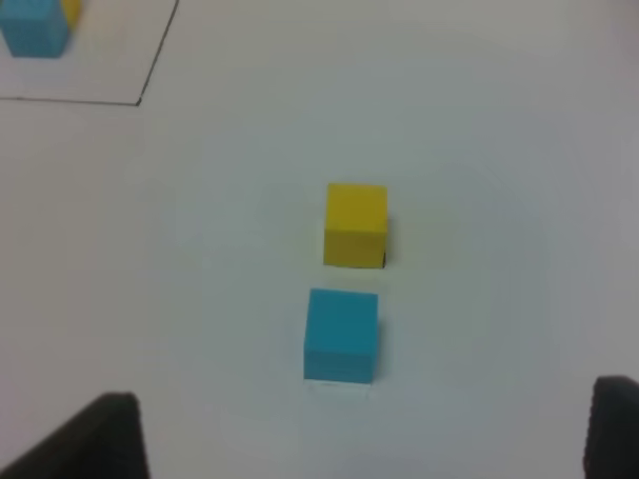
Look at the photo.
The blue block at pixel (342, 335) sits 24.8 centimetres from the gripper's fingertips.
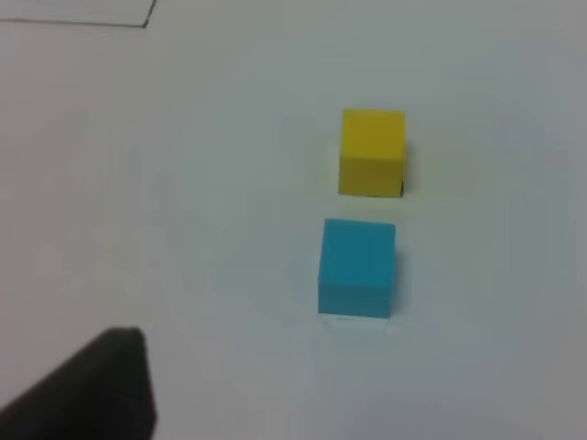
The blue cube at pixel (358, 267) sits 24.9 centimetres from the gripper's fingertips.
